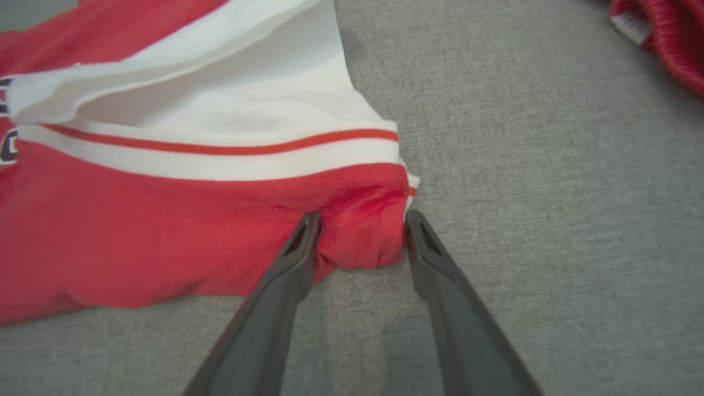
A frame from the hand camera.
- How far do you reckon the point at (x=389, y=108) is from the garment near (x=137, y=236)?
- Around 119 mm.
- How far do you reckon the point at (x=435, y=115) is from the point at (x=125, y=378)?
- Around 161 mm.
- How far do you reckon the point at (x=483, y=194) is from the point at (x=84, y=323)?
- Around 166 mm.
- How far do you reckon the point at (x=349, y=67) is from the point at (x=425, y=350)?
- Around 128 mm.
- ok so the point at (x=483, y=194) and the point at (x=349, y=67), which one is further away from the camera in this shot
- The point at (x=349, y=67).
- What's the range from the camera to the point at (x=435, y=115)?
- Around 120 mm.
